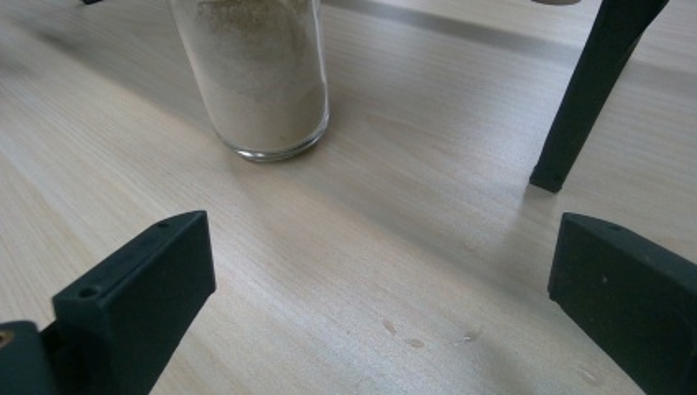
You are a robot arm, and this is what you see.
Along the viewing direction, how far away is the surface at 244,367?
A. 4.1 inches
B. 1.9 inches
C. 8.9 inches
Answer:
A
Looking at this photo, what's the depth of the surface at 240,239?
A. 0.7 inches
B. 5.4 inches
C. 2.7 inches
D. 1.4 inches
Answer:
B
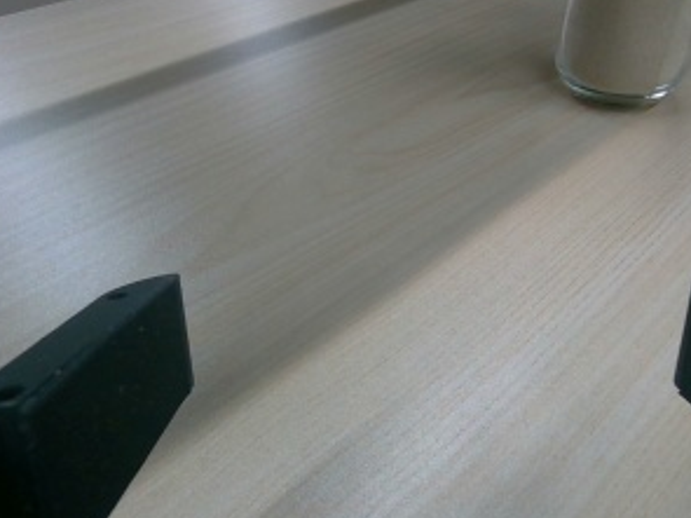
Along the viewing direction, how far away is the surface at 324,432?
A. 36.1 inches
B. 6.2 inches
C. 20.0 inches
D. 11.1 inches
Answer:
B
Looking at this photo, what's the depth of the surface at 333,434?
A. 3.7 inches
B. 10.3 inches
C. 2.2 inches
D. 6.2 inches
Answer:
D
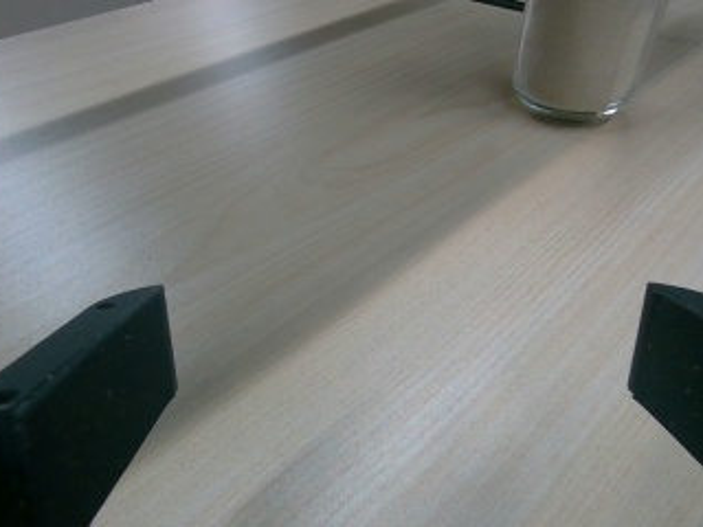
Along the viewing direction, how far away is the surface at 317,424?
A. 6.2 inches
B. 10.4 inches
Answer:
A
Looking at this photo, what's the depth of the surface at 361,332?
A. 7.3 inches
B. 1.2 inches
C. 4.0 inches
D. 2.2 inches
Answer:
A
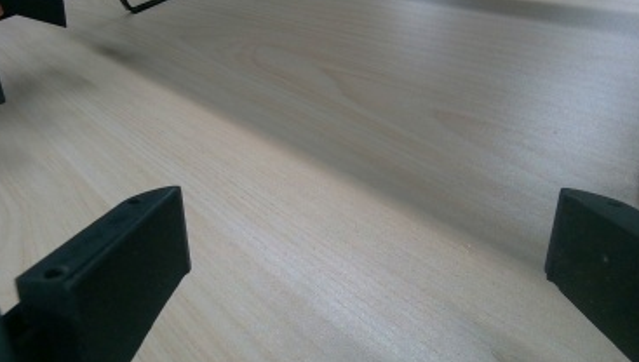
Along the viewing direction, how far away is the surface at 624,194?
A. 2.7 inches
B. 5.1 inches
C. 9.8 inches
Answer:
B
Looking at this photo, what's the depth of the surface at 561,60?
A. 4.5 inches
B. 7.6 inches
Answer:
B
